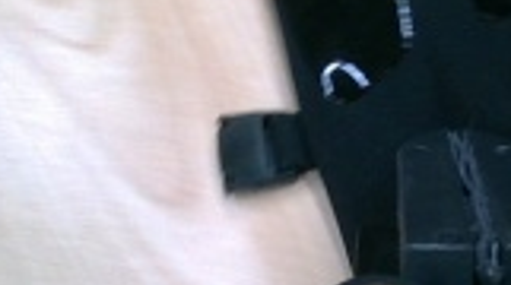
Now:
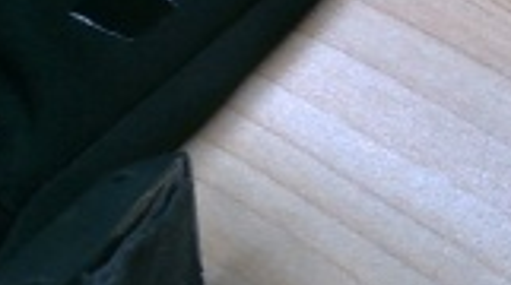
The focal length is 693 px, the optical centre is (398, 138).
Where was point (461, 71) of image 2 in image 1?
out of view
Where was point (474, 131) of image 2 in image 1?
out of view
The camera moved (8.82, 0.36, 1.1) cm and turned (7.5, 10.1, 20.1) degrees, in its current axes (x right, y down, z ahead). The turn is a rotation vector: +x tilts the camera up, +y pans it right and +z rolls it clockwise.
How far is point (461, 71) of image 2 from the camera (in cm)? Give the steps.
Match in image 1: out of view, so can't triangulate
Depth ≈ 12.2 cm
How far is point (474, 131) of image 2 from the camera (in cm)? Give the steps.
Match in image 1: out of view, so can't triangulate
Depth ≈ 11.7 cm
